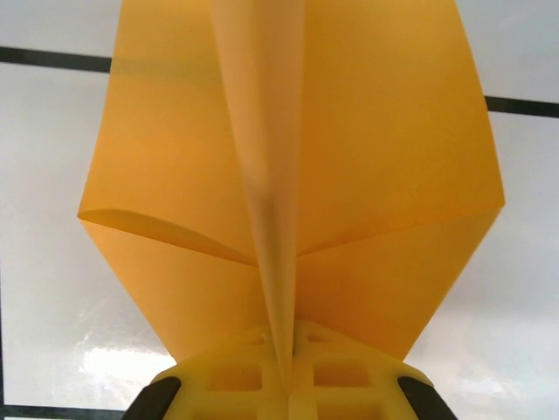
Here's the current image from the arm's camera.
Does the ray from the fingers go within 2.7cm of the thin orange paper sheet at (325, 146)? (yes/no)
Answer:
no
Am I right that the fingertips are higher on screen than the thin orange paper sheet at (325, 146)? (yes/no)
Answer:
no
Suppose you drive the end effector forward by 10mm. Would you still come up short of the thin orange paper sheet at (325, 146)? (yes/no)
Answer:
yes
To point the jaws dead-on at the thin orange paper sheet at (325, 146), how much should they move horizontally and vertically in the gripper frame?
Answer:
right 1.0cm and up 4.8cm
